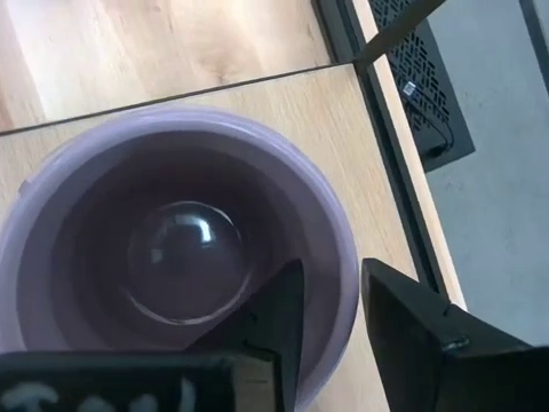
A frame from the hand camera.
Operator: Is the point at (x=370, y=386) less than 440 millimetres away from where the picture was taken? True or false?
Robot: true
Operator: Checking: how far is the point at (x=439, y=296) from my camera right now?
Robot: 7.6 centimetres or so.
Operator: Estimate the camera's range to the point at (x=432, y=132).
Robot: That's 57.3 centimetres.
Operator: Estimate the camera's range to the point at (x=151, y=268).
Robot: 13.7 centimetres.
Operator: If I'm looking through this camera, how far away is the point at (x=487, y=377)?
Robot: The camera is 4.6 centimetres from the point at (x=487, y=377).
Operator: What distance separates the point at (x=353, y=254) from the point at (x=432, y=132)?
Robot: I get 54.7 centimetres.
